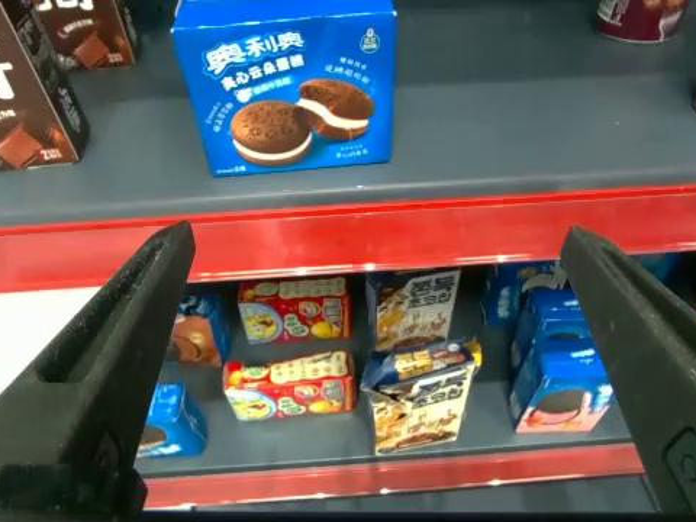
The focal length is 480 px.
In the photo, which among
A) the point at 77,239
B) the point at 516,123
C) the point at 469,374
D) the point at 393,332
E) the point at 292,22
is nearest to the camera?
the point at 292,22

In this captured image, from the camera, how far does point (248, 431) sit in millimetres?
594

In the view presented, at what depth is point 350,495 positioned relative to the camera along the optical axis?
596mm

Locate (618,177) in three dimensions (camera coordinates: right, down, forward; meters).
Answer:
(0.164, -0.050, 0.287)

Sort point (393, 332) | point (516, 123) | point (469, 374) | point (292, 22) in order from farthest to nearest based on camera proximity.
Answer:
point (393, 332), point (469, 374), point (516, 123), point (292, 22)

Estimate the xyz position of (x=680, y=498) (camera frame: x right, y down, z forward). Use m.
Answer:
(0.059, 0.042, 0.083)

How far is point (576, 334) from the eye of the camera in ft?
1.767

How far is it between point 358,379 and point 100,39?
1.523ft

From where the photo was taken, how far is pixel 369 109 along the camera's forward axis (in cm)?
26.4

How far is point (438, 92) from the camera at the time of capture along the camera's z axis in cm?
36.5

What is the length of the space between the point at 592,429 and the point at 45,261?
0.610 metres

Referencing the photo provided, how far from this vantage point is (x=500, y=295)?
65.2 centimetres

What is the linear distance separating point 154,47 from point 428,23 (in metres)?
0.263

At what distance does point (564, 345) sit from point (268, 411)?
1.192ft

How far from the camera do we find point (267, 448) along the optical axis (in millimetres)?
580

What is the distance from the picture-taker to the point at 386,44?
23.7cm

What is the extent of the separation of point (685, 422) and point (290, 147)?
0.237 meters

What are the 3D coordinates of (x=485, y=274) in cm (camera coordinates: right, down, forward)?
(21.3, 2.2, 73.2)

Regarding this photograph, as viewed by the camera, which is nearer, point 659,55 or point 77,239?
point 77,239

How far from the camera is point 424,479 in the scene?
582mm

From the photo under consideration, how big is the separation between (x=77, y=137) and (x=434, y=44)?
309mm

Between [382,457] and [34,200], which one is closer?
[34,200]
